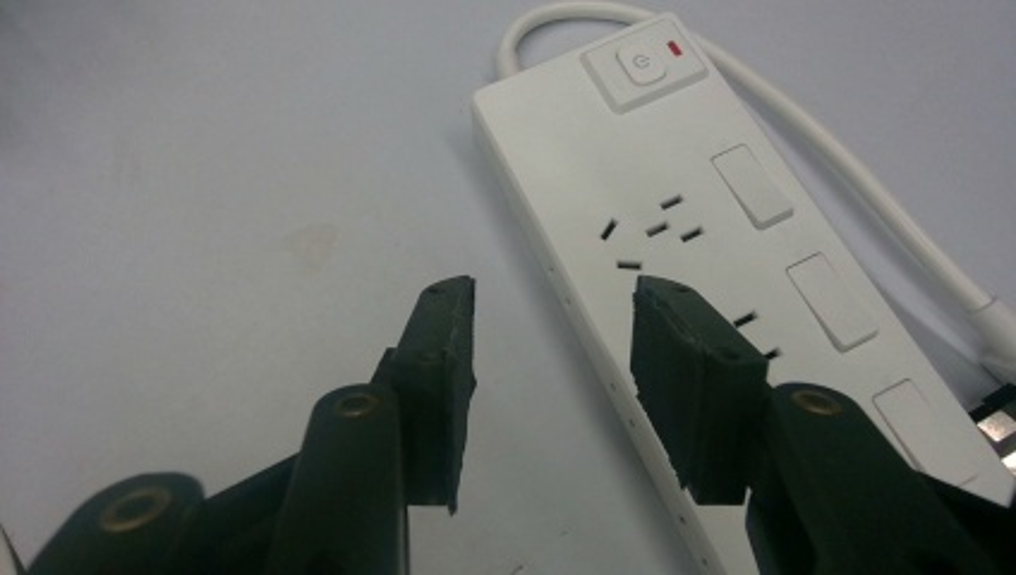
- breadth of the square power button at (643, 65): 4 centimetres.
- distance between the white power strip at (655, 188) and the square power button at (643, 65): 5 centimetres.
